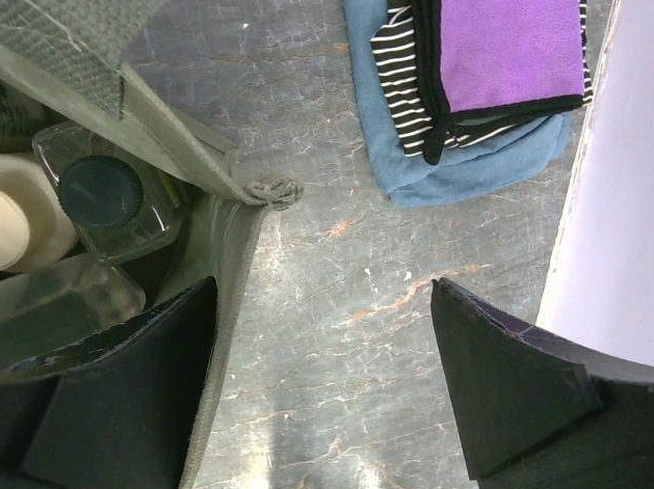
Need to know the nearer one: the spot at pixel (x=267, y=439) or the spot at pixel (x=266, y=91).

The spot at pixel (x=266, y=91) is closer to the camera.

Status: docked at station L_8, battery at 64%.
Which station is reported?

The reported station is L_8.

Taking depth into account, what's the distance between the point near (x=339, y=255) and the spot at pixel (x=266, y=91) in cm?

Around 17.2 cm, point to point.

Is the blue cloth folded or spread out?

The blue cloth is folded.

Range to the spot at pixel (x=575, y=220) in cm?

I'd say 47.8 cm.

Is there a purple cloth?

Yes, there is a purple cloth with a black edge.

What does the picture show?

Two dark gripper fingers are above a grey marbled surface, with an olive fabric bag of containers on the left, a stack of cloths at the top and a white object on the right.

